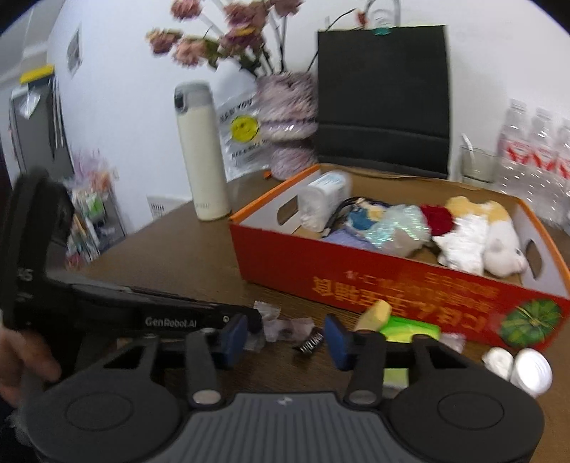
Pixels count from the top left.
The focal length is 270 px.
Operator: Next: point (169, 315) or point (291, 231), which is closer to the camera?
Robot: Point (169, 315).
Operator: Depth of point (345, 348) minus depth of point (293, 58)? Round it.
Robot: -40 centimetres.
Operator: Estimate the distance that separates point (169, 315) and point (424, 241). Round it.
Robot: 25 centimetres.
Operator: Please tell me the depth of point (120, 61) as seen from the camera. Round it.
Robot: 78 centimetres.
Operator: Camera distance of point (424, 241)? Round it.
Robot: 26 centimetres.
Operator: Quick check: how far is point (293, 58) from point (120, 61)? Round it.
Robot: 93 centimetres.
